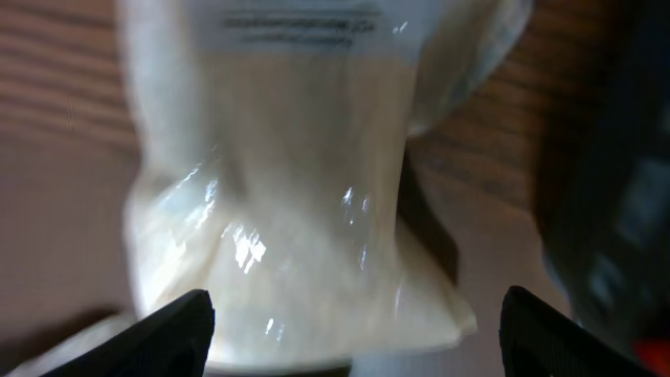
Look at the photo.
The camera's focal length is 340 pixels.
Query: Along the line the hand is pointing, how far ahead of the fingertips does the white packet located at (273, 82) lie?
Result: about 31 millimeters
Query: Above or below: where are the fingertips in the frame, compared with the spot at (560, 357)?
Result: above
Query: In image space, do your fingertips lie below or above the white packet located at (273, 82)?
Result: below
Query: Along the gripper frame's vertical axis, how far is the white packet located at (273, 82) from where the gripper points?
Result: 57 millimeters up
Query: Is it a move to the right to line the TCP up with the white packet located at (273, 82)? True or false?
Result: false
